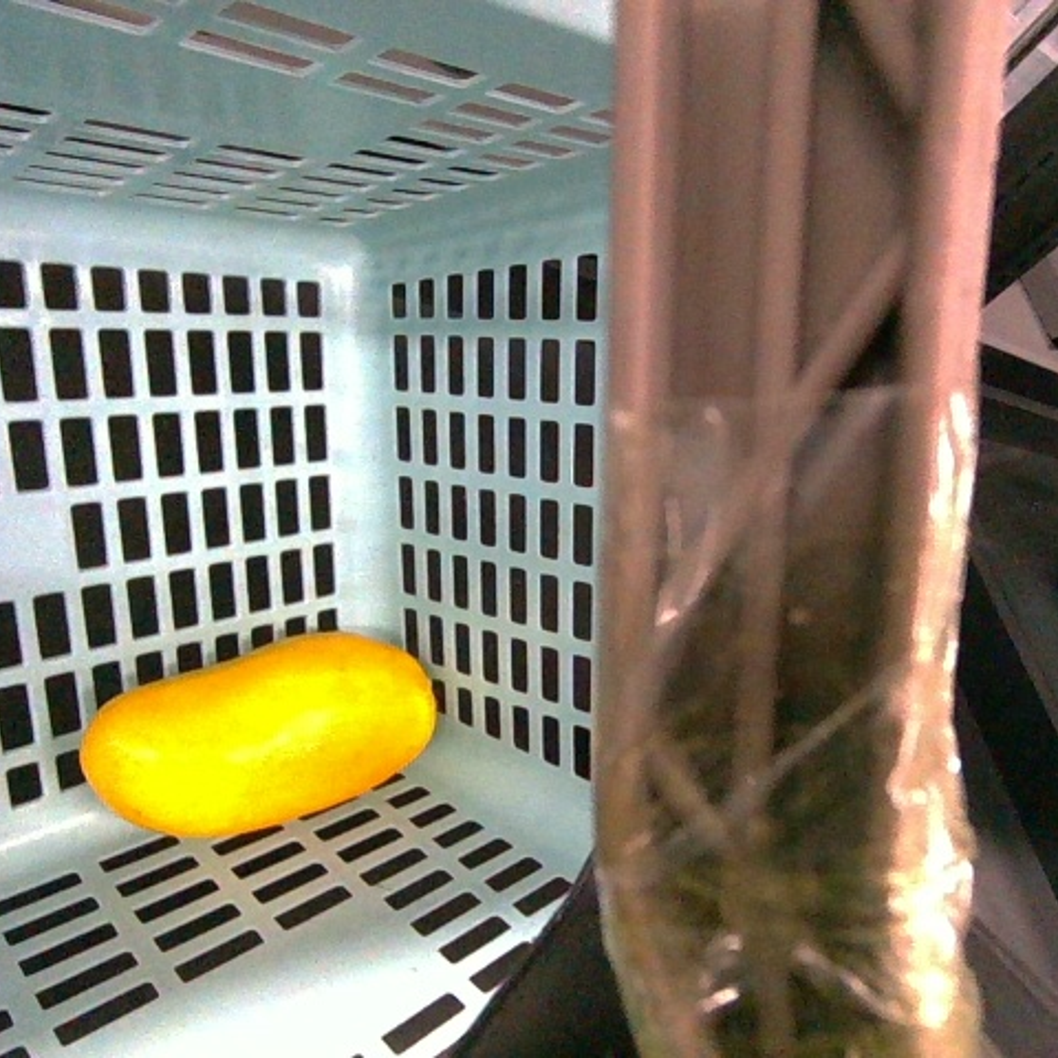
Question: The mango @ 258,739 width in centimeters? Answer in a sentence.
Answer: A gripper closing on the mango @ 258,739 needs an opening of about 5.6 centimeters.

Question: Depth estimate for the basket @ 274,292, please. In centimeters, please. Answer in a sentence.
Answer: The camera sees the basket @ 274,292 at a depth of 30.5 centimeters.

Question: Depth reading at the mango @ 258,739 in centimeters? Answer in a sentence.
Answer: The mango @ 258,739 is at a depth of 28.3 centimeters.

